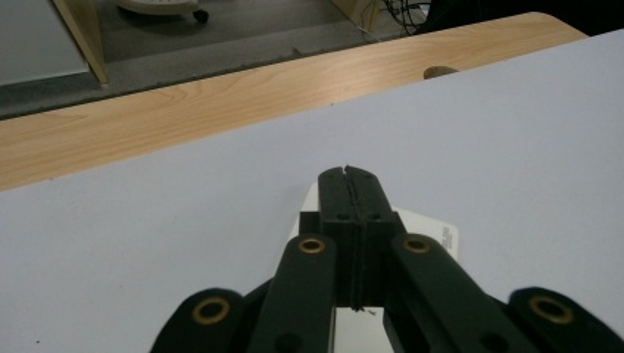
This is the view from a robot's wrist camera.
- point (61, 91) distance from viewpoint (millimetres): 1183
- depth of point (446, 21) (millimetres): 1231
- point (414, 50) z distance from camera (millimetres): 362
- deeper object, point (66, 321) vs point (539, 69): point (539, 69)
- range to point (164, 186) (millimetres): 205
